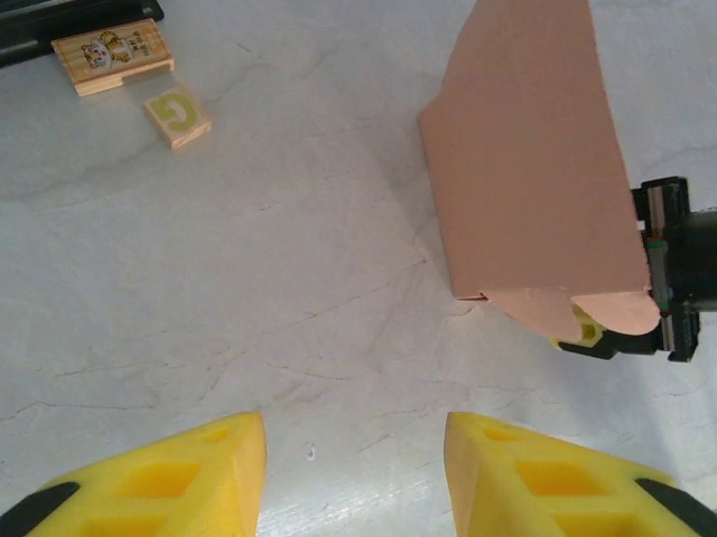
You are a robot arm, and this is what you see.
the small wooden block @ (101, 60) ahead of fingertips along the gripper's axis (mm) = 221
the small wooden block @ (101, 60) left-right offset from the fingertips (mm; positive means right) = -150
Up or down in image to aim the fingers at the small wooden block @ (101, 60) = up
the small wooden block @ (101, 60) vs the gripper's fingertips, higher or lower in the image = higher
